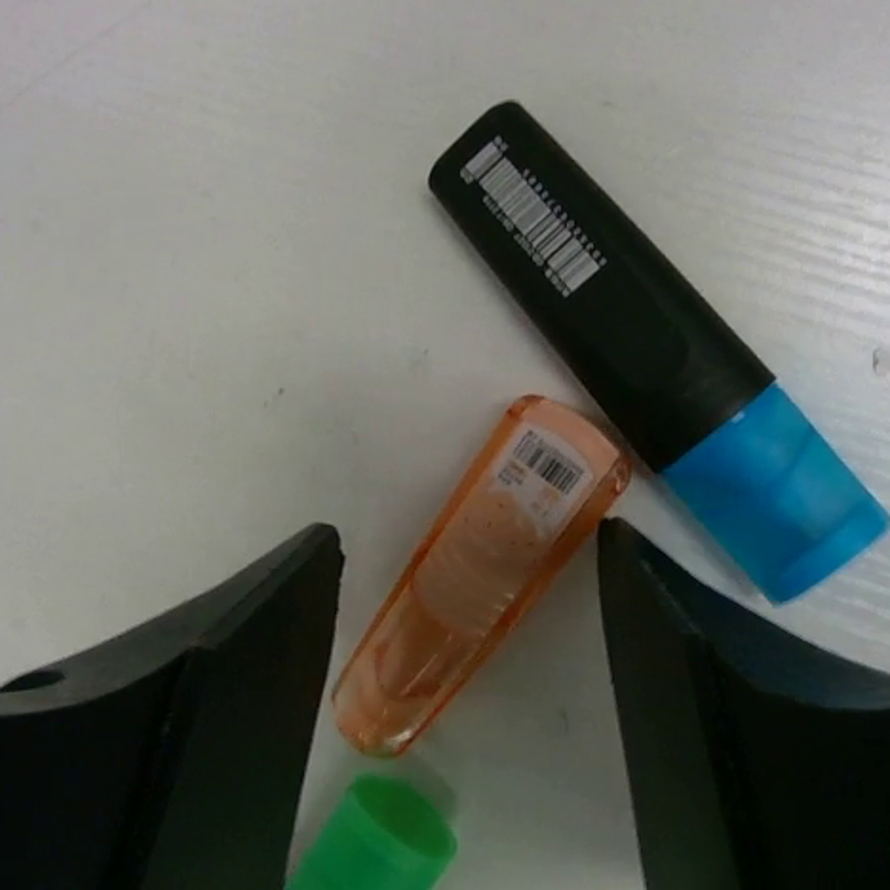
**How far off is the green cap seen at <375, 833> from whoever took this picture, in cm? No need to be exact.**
Somewhere near 15 centimeters.

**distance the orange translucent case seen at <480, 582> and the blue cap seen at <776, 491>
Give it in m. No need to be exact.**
Straight line: 0.06 meters.

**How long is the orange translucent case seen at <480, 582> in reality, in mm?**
I'd guess 82 millimeters.

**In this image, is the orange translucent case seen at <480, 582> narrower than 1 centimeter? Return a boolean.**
False

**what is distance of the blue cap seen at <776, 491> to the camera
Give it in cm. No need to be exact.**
Approximately 13 centimeters.

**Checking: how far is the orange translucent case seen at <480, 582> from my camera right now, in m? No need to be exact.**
0.14 meters.

